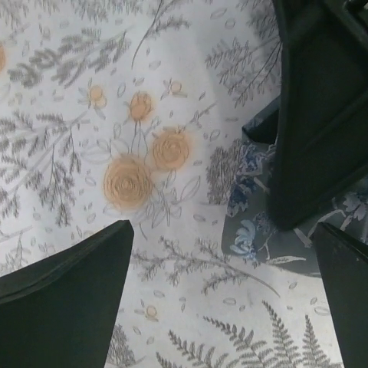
1. For this photo, is the surface at (164,327) or the surface at (50,62) closer to the camera?
[a] the surface at (50,62)
[b] the surface at (164,327)
b
2. Give me the depth of the surface at (284,92).
[a] 134 millimeters
[b] 72 millimeters
[c] 465 millimeters
[d] 250 millimeters
a
3. Quick one: depth of the surface at (185,72)?
[a] 229 millimeters
[b] 124 millimeters
a
4. For the surface at (333,191) and the surface at (105,26), which is farther from the camera?
[a] the surface at (105,26)
[b] the surface at (333,191)
a
5. The surface at (72,236) — depth?
[a] 134 millimeters
[b] 264 millimeters
b
6. What is the Euclidean distance between the surface at (50,62) and the surface at (185,72)?
[a] 197 millimeters
[b] 342 millimeters
[c] 65 millimeters
[d] 113 millimeters
d
